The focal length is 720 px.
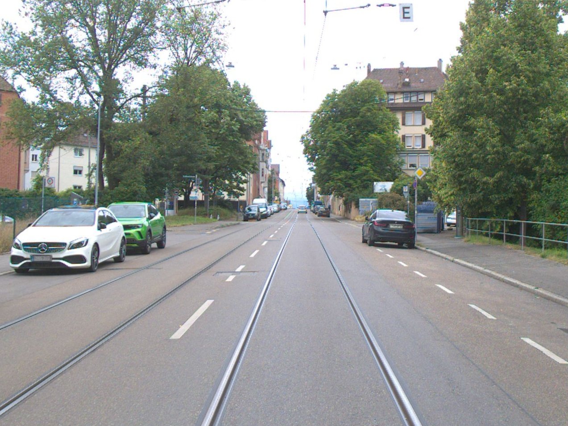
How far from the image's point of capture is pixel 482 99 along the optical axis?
24.9 meters

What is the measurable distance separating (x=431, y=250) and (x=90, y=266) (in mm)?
13201

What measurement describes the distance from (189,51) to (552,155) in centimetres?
3375

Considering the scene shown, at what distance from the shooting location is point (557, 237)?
75.1 ft

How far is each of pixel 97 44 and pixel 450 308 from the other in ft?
149

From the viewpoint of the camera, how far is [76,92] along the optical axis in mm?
59228

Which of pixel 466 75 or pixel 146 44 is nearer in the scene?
pixel 466 75

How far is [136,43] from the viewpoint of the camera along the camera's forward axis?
186 ft

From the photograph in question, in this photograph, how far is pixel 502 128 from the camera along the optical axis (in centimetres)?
2467

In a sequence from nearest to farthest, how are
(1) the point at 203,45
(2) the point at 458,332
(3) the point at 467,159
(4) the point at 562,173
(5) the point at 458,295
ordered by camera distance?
(2) the point at 458,332 → (5) the point at 458,295 → (4) the point at 562,173 → (3) the point at 467,159 → (1) the point at 203,45

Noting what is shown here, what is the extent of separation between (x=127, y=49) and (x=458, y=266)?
38.8 metres

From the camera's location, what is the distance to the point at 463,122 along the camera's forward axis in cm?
2672

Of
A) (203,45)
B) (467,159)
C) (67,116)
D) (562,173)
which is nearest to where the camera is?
(562,173)

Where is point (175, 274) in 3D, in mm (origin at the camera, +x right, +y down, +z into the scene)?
(-2359, 1267, 15818)

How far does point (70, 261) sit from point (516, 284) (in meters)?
9.62

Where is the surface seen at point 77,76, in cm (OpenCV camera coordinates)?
(-1455, -923, 5155)

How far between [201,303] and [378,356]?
4.46 m

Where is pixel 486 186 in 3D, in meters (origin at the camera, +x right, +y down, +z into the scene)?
(7.08, -0.88, 24.83)

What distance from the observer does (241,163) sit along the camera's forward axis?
3042 inches

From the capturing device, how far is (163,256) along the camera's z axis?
70.0 feet

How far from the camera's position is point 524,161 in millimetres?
24221

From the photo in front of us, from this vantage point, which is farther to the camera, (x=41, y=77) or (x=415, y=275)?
(x=41, y=77)

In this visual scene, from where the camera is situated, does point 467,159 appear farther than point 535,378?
Yes
